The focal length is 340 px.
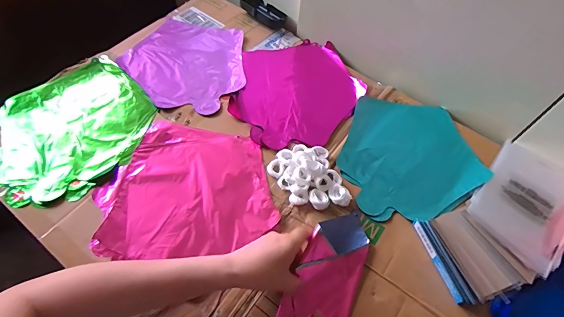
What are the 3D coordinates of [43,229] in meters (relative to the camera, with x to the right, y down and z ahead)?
(-0.332, 0.099, 0.471)

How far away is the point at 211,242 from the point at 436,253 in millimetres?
308

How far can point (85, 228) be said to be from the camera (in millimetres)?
470

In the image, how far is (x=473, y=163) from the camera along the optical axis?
1.846 feet

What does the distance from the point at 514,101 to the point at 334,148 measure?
0.33 meters

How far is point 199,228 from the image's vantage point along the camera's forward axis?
482 millimetres

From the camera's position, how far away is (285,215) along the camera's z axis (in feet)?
1.65

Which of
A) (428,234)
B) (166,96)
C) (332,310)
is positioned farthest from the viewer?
(166,96)

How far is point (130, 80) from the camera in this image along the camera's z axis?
0.63 metres

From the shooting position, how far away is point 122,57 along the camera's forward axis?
64.9cm

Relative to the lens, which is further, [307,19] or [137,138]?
[307,19]

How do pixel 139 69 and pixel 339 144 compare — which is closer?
pixel 339 144

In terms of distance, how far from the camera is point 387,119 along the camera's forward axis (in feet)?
2.01

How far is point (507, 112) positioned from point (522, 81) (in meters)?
0.06

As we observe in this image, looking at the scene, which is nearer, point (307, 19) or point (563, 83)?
point (563, 83)

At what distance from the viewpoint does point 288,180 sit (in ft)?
1.70

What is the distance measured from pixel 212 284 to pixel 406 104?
48.5cm

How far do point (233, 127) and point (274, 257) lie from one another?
262mm

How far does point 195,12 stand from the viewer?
759mm

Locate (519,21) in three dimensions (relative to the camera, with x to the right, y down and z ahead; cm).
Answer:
(39.7, -23.0, 57.7)

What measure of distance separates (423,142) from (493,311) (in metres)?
0.27

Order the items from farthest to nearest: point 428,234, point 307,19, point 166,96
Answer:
point 307,19 → point 166,96 → point 428,234

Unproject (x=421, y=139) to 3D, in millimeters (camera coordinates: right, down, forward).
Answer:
(239, -33, 589)
